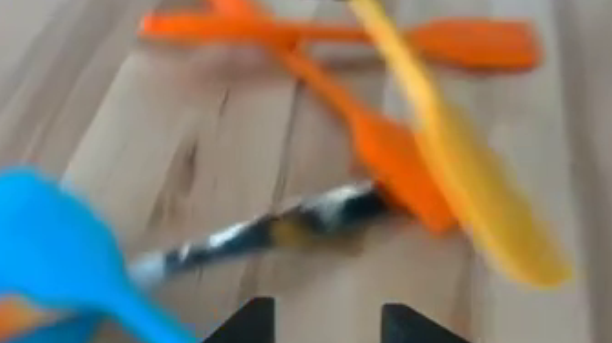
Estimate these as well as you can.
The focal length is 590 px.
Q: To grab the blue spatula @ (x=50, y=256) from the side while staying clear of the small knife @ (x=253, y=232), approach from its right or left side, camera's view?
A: left
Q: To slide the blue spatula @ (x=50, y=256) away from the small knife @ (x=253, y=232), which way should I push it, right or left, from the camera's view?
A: left
